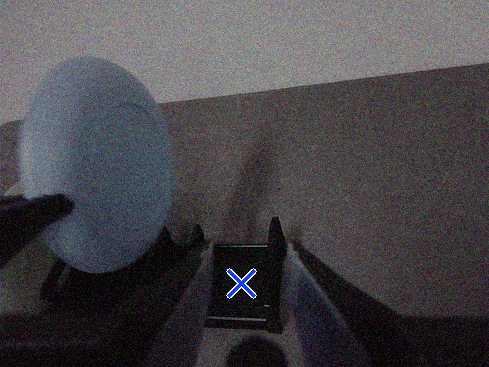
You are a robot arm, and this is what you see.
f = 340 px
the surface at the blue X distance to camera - 19in
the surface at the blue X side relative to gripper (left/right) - Left
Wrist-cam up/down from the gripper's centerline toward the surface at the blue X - Down
